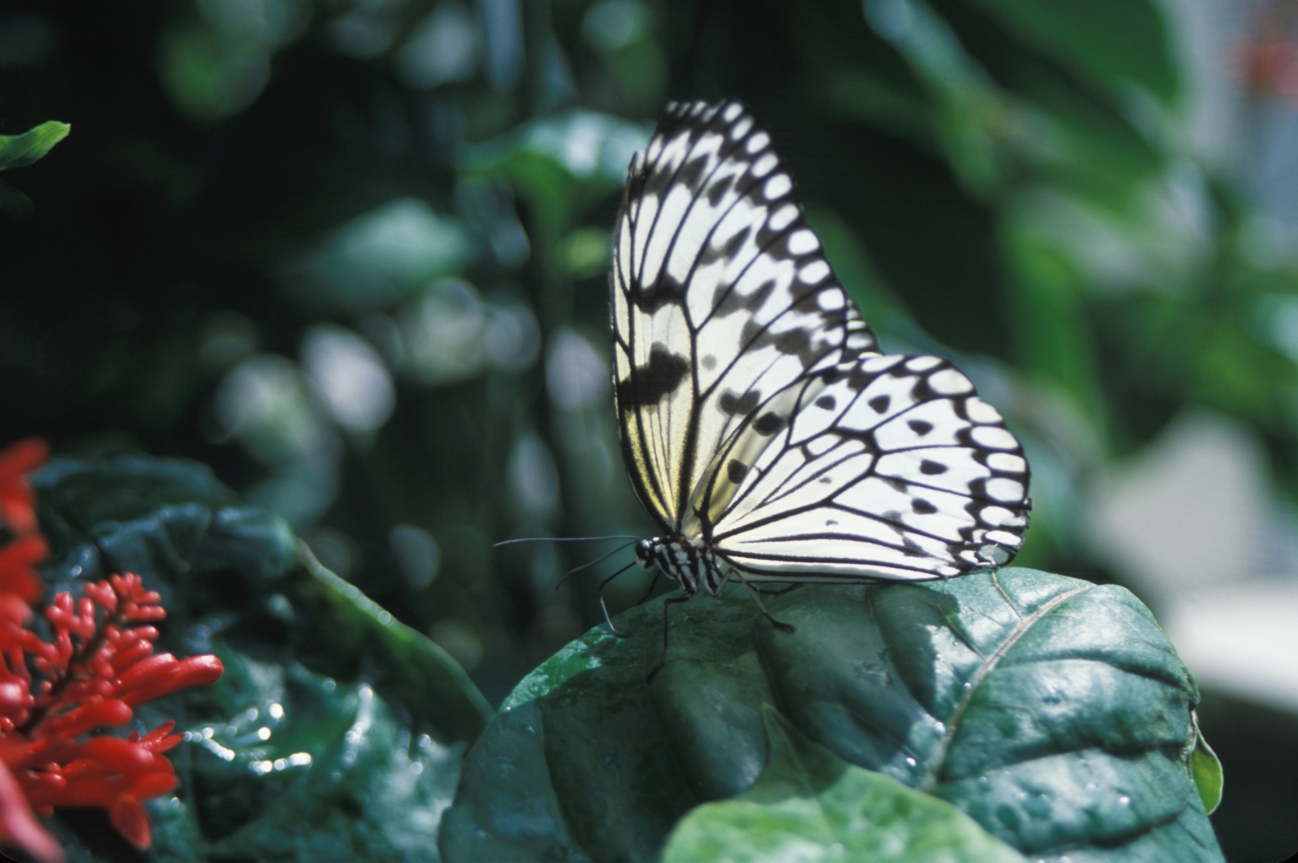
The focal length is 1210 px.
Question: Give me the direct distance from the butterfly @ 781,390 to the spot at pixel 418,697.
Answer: 6.9 cm

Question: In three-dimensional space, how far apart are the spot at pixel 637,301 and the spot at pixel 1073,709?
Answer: 8.4 cm

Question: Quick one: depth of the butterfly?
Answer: 18.3 cm

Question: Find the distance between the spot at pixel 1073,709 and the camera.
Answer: 13.0 cm

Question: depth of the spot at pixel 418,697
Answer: 16.1 cm

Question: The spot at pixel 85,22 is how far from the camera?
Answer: 24.9 cm

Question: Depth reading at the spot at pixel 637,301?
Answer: 17.9 cm

